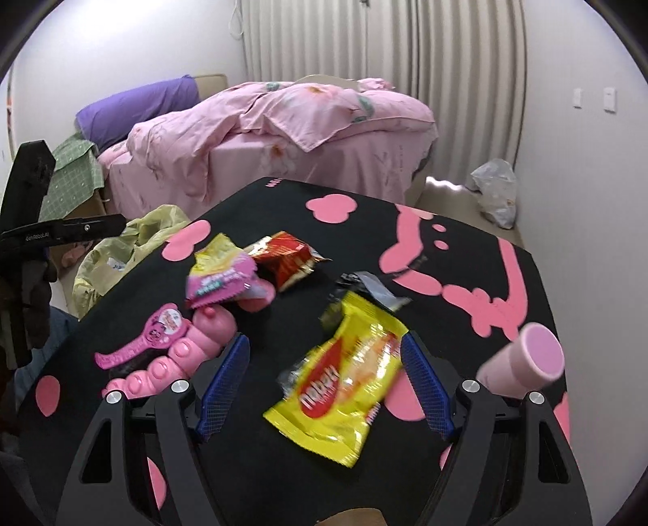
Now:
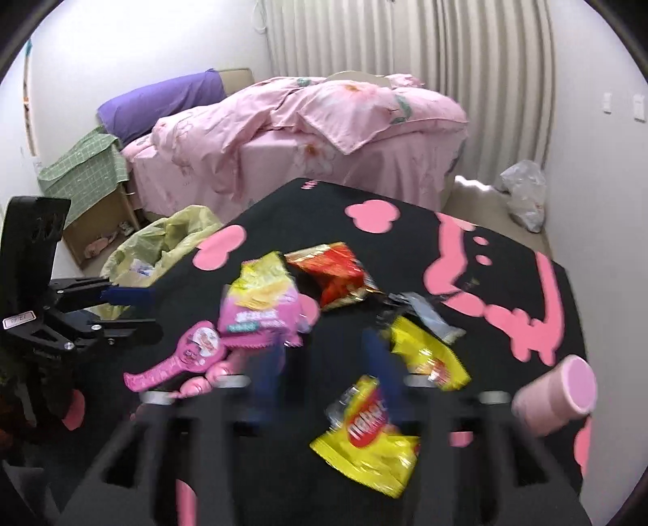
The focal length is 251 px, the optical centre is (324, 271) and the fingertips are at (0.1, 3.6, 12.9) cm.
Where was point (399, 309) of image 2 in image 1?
[351, 287]
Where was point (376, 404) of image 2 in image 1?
[326, 374]
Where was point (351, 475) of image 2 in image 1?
[304, 444]
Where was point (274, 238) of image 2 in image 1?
[238, 232]
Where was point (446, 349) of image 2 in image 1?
[397, 322]
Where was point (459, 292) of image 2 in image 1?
[411, 270]
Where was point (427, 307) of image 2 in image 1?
[378, 283]
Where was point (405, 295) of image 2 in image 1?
[357, 274]
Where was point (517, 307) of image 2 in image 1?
[477, 287]
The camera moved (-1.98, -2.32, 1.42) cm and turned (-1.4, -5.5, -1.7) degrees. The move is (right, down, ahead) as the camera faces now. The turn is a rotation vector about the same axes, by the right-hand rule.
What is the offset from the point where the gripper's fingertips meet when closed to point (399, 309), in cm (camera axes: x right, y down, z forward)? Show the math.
Match in image 1: (351, 287)
Lens distortion: small
With the camera's turn undone = (351, 287) rotated by (1.4, 5.5, 1.7) degrees = (375, 282)
Parallax in y = 282 - 309 = -27 px
Pixels from centre = 282 - 271 = 11 px
Depth = (focal length · move down - pixels from centre · move ahead) / parallax = (251 · (-2.32) - 11 · 1.42) / (-27) = (-582.32 - 15.62) / (-27) = -597.94 / (-27) = 22.1 cm
Right of the camera ≈ 6.8 cm
Down from the camera ≈ 3.4 cm
Offset = (right, down, depth) - fingertips = (6.8, 3.4, 22.1) - (0.1, 3.6, 12.9) = (6.7, -0.2, 9.2) cm
Would the fingertips close on that exact spot? no
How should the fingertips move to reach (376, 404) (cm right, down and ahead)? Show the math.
Match in image 1: (326, 374)
Lens distortion: too large to triangulate
Estimated depth ≈ 15.1 cm
Right of the camera ≈ 3.5 cm
Down from the camera ≈ 9.1 cm
Offset = (right, down, depth) - fingertips = (3.5, 9.1, 15.1) - (0.1, 3.6, 12.9) = (3.4, 5.5, 2.2) cm
Would the fingertips close on that exact spot? no
